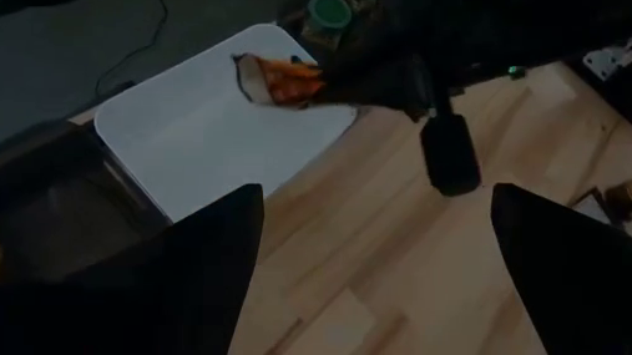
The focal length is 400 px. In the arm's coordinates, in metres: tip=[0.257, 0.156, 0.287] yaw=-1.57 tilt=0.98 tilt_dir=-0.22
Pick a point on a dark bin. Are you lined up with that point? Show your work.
Dark bin: at (36, 206)
Where the gripper would land if lowered straight down: (251, 341)
Error right in the picture ≈ -0.191 m
Error up in the picture ≈ 0.091 m
Picture right, in the arm's axes = (cos(yaw), sin(yaw)) = (cos(-1.57), sin(-1.57)) = (0.001, -1.000)
Picture up, in the arm's axes = (-sin(yaw), cos(yaw)) = (1.000, 0.001)
Move = error right * picture right + error up * picture up = -0.191 * (0.001, -1.000) + 0.091 * (1.000, 0.001) = (0.091, 0.191) m
Target = tip + move = (0.257, 0.156) + (0.091, 0.191) = (0.348, 0.347) m
Distance to move = sqrt(0.091^2 + 0.191^2) = 0.212 m
Lined up (within 0.02 m)? 0.212 >= 0.02, so no
